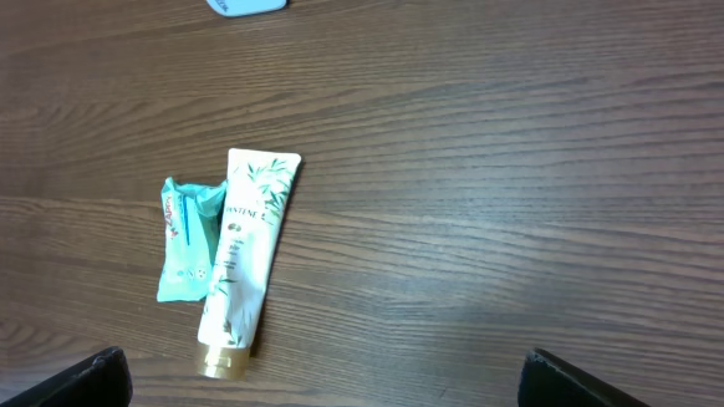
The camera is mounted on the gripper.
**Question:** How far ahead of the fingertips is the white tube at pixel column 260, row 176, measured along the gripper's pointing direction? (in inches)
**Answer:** About 11.6 in, forward only.

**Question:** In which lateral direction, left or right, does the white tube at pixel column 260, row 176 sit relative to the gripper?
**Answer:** Hmm, left.

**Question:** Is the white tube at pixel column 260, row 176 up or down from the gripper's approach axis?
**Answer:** Move down.

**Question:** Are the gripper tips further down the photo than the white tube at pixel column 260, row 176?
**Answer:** Yes.

